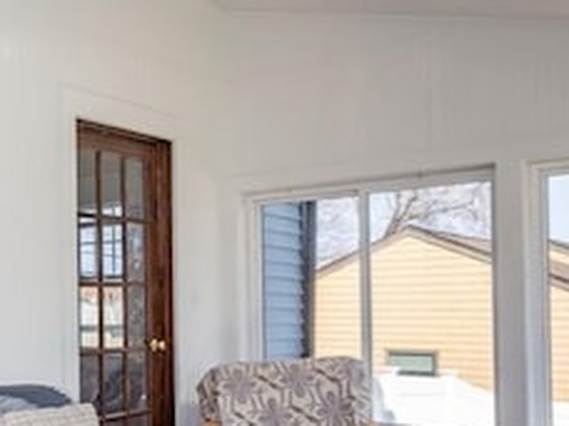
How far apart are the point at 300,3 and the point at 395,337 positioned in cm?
184

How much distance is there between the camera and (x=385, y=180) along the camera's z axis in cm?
469

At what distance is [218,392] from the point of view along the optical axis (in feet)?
13.8

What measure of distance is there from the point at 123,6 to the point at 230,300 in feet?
5.94

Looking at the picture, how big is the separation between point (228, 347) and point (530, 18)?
7.66ft

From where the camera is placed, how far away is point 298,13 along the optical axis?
4942 millimetres

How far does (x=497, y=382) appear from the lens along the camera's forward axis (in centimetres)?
423

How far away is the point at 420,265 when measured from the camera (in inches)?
182

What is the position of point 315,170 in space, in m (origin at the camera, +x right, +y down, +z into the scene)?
(0.15, -0.22, 4.84)

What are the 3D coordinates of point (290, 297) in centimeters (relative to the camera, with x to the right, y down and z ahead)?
(2, 51, 507)

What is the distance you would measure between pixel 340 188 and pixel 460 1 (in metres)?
1.22

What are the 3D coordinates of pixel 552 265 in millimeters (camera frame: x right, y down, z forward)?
(1245, 271, 4295)

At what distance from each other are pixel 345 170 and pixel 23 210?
1.86 metres

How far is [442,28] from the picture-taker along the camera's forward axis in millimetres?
4541

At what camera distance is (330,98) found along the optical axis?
4.84 metres

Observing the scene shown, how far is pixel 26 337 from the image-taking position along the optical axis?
11.7ft

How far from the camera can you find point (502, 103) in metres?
4.36

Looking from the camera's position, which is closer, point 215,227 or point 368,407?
point 368,407

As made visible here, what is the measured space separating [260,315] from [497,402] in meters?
1.48
